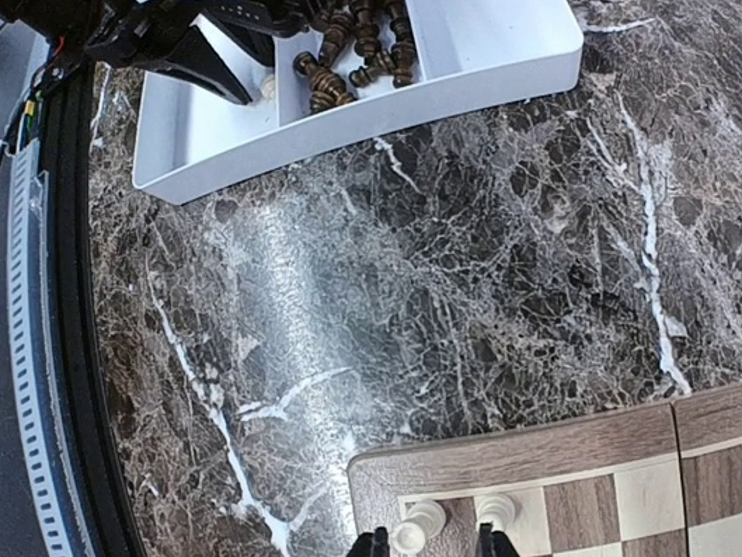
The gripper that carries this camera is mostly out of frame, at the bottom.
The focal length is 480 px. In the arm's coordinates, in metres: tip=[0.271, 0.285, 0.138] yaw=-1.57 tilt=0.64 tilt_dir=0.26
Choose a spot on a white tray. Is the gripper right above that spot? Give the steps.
White tray: at (497, 32)
Where the gripper would land: (478, 473)
Gap right in the image ≈ 0.016 m
Gap up in the image ≈ 0.234 m
Image right, in the arm's axes = (cos(yaw), sin(yaw)) = (cos(-1.57), sin(-1.57)) = (0.001, -1.000)
Image up, in the arm's axes = (-sin(yaw), cos(yaw)) = (1.000, 0.001)
Move = gap right × image right + gap up × image up = 0.016 × (0.001, -1.000) + 0.234 × (1.000, 0.001) = (0.234, -0.016) m
Target = tip + move = (0.271, 0.285) + (0.234, -0.016) = (0.505, 0.269) m
Distance to move = √(0.234² + (-0.016)²) = 0.235 m
Lined up (within 0.02 m)? 0.235 ≥ 0.02, so no
